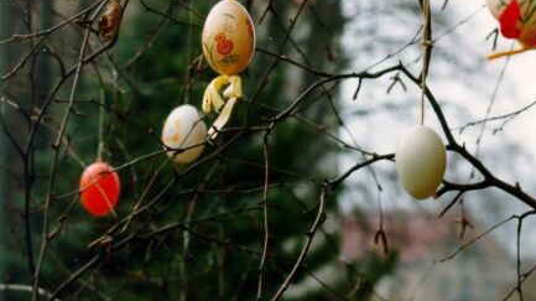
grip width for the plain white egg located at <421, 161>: 3.7 cm
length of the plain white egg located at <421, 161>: 5.3 cm
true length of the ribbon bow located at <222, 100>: 5.2 cm
